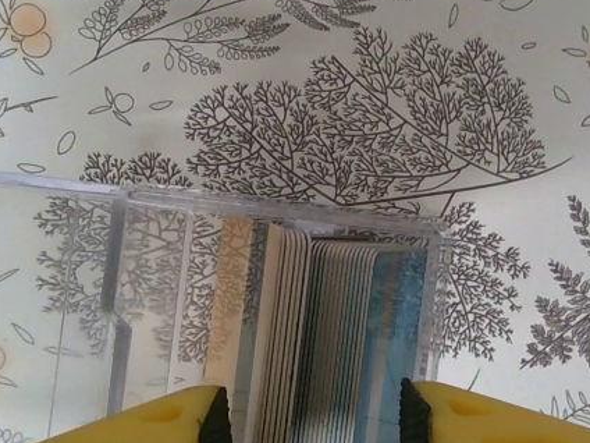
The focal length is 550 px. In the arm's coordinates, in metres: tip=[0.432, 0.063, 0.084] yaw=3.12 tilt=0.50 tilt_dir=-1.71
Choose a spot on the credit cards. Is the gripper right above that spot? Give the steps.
Credit cards: at (333, 329)
Spot straight below the gripper: (301, 347)
Offset right in the image ≈ 0.009 m
Offset up in the image ≈ 0.005 m
Image right, in the arm's axes = (cos(yaw), sin(yaw)) = (cos(3.12), sin(3.12)) = (-1.000, 0.022)
Image up, in the arm's axes = (-sin(yaw), cos(yaw)) = (-0.022, -1.000)
Move = offset right * image right + offset up * image up = 0.009 * (-1.000, 0.022) + 0.005 * (-0.022, -1.000) = (-0.009, -0.005) m
Goal = tip + move = (0.432, 0.063) + (-0.009, -0.005) = (0.423, 0.058) m
Length of the move = sqrt((-0.009)^2 + (-0.005)^2) = 0.010 m
Lined up (within 0.02 m)? 0.010 < 0.02, so yes
